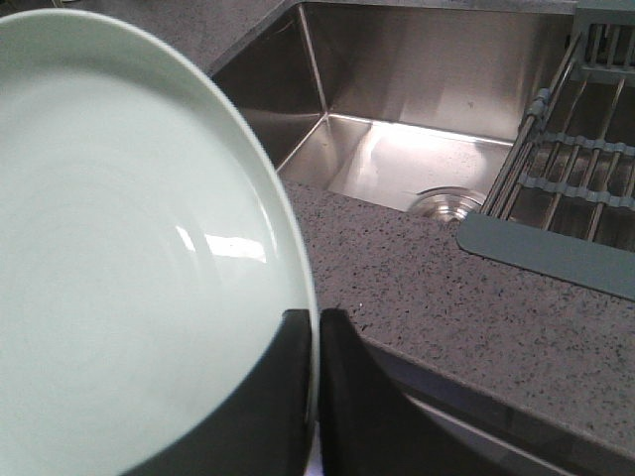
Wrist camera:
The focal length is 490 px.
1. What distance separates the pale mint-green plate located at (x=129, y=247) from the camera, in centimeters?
approximately 15.8 centimeters
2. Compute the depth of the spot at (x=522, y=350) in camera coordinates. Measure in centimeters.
approximately 28.9 centimeters
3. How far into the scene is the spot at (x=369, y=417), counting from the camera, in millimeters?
approximately 72 millimeters
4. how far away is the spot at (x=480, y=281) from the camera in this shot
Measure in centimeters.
approximately 32.7 centimeters
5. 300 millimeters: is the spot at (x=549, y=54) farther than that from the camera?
yes
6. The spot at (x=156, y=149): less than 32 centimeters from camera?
yes
